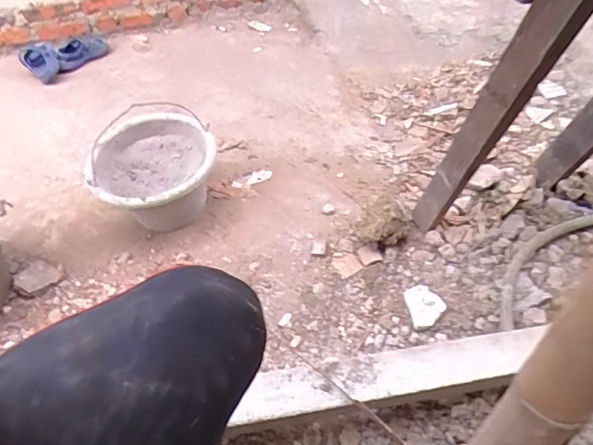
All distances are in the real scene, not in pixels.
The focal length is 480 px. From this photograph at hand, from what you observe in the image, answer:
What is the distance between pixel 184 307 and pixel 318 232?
66.9 centimetres

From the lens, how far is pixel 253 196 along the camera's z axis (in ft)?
3.629

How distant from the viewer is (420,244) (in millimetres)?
990

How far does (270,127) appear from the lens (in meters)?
1.264

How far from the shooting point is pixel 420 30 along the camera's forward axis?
1.440 meters

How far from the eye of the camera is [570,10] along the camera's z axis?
50.9 centimetres

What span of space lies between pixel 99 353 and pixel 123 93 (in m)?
1.163

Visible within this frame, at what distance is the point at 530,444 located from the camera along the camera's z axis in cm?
41.2

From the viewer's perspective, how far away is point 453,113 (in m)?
1.247

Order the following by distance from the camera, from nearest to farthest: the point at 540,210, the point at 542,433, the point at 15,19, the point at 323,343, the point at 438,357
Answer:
the point at 542,433 < the point at 438,357 < the point at 323,343 < the point at 540,210 < the point at 15,19

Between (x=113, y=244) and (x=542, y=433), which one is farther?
(x=113, y=244)

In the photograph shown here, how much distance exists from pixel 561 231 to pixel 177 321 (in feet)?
2.710

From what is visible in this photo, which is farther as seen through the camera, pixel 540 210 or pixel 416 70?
pixel 416 70

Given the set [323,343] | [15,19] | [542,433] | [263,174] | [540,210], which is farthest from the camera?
[15,19]

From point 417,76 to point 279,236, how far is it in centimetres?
67.2

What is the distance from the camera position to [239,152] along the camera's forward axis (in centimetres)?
121.8

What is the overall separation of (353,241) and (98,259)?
53.6 centimetres

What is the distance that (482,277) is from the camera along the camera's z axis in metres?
0.894

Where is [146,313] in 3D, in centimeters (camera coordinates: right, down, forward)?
(-11.4, 6.9, 36.1)

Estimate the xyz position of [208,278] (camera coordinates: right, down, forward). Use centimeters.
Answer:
(-7.2, 4.5, 38.9)

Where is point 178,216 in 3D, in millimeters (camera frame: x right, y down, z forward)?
(-264, -14, 1076)

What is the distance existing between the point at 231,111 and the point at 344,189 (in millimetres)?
424
